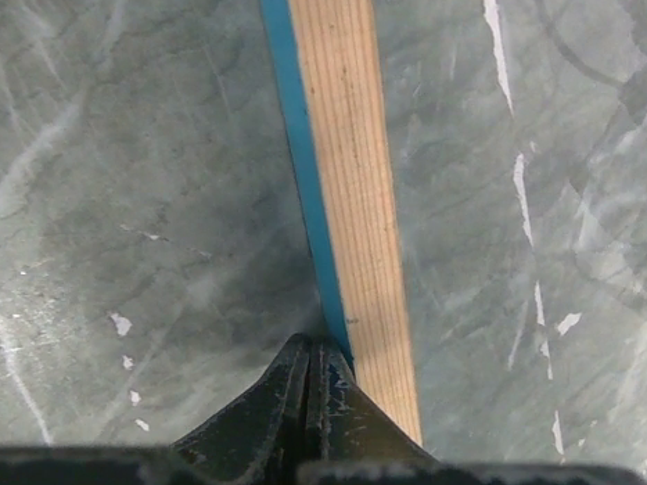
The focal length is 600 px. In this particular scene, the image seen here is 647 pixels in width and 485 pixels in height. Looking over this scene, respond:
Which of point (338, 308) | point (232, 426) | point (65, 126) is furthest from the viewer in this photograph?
point (338, 308)

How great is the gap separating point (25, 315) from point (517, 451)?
161 millimetres

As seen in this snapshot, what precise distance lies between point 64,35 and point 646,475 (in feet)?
0.85

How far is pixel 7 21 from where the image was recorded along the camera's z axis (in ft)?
0.33

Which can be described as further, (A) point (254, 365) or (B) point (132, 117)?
(A) point (254, 365)

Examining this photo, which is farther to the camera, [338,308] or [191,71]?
[338,308]

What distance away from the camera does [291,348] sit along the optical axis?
0.13 meters

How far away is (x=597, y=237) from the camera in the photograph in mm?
167

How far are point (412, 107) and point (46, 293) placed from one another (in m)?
0.09

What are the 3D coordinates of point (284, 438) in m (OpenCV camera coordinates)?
(-0.005, 0.027, 0.082)

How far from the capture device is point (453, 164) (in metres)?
0.14

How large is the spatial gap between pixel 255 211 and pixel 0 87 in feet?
0.17

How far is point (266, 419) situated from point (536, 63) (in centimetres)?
10.0

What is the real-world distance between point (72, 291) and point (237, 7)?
2.60 inches

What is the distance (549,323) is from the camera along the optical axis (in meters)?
0.18

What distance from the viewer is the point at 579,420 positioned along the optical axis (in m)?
0.20

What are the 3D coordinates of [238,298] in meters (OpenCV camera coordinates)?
(-0.020, 0.013, 0.139)

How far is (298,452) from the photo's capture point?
8.1cm

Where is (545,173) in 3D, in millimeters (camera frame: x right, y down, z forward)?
(56, -17, 151)

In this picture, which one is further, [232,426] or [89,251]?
[89,251]

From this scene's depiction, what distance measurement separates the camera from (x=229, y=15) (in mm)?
112

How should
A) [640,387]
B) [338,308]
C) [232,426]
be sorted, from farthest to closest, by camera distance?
[640,387]
[338,308]
[232,426]

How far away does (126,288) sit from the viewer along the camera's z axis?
129 mm
